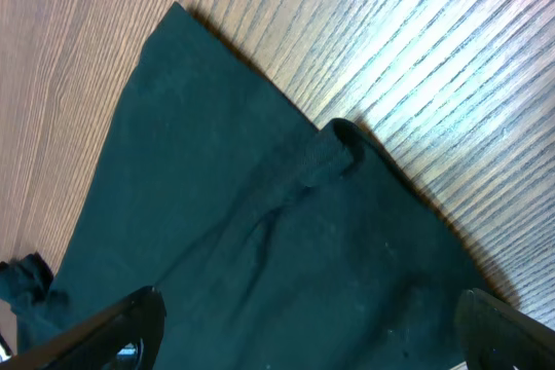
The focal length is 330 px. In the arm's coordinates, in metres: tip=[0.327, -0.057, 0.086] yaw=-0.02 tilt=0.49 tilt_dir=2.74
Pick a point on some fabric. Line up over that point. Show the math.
Fabric: pixel (254, 212)
Spot straight below the gripper: (389, 211)
Offset right in the picture: about -0.090 m
Offset up in the picture: about -0.016 m
Picture right, in the arm's axes = (cos(yaw), sin(yaw)) = (cos(-0.02), sin(-0.02)) = (1.000, -0.020)
Picture up, in the arm's axes = (-sin(yaw), cos(yaw)) = (0.020, 1.000)
Move = offset right * picture right + offset up * picture up = -0.090 * (1.000, -0.020) + (-0.016) * (0.020, 1.000) = (-0.090, -0.014) m
Goal = tip + move = (0.327, -0.057) + (-0.090, -0.014) = (0.237, -0.071) m
Length of the move = sqrt((-0.090)^2 + (-0.014)^2) = 0.091 m
Already lined up (within 0.02 m)? 0.091 >= 0.02, so no
